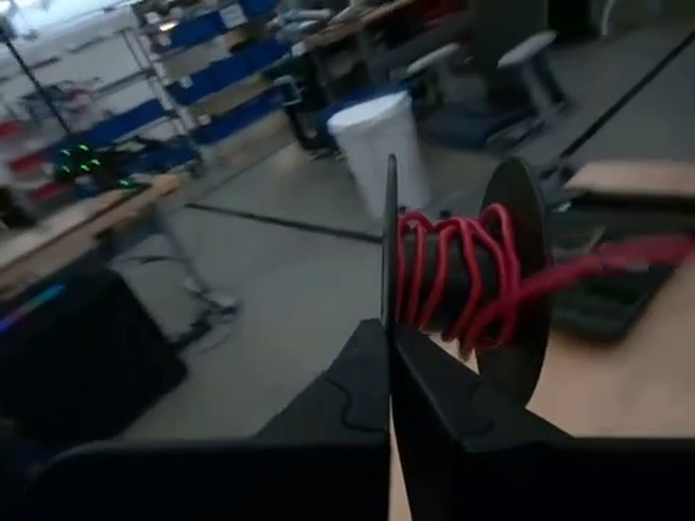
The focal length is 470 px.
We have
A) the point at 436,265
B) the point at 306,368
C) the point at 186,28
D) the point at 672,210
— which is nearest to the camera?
the point at 436,265

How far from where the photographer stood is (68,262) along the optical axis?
2104 mm

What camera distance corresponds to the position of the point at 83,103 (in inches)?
167.87

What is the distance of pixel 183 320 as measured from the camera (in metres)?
2.566

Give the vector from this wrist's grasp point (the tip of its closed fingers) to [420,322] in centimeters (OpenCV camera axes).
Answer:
(0.8, -0.4, 1.2)

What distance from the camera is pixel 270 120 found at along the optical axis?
4.959 meters

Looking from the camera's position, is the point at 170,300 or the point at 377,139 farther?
the point at 170,300

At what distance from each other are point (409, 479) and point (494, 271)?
0.058m

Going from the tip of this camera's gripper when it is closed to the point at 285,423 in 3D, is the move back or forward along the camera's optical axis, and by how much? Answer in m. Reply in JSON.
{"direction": "back", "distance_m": 0.046}

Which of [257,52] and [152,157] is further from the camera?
[257,52]

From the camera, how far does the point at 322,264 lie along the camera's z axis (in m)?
2.561

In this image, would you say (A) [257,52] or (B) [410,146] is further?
(A) [257,52]

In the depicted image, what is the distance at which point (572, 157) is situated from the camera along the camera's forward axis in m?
2.468

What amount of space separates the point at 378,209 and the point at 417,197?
9.98 inches

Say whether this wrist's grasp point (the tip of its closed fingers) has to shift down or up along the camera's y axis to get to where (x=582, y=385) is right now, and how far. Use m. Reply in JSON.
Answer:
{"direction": "down", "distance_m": 0.090}

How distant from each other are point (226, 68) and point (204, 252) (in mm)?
2283

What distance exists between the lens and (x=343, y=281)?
7.572ft

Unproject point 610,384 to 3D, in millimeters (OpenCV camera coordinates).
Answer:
(226, 106, 397)

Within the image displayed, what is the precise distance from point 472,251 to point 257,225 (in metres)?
3.424

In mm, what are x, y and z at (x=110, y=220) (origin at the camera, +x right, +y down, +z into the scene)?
(-1061, -178, 2098)

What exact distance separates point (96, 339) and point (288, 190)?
227.9 cm

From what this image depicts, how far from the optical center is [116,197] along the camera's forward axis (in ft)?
7.404

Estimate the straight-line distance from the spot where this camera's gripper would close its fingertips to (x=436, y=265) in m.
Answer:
0.025

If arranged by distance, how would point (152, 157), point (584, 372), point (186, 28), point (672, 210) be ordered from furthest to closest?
point (186, 28), point (152, 157), point (672, 210), point (584, 372)

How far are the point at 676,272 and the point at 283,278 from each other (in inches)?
87.48

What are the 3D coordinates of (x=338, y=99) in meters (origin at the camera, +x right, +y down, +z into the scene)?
(-0.072, -1.247, 3.627)

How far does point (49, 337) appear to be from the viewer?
1.736 meters
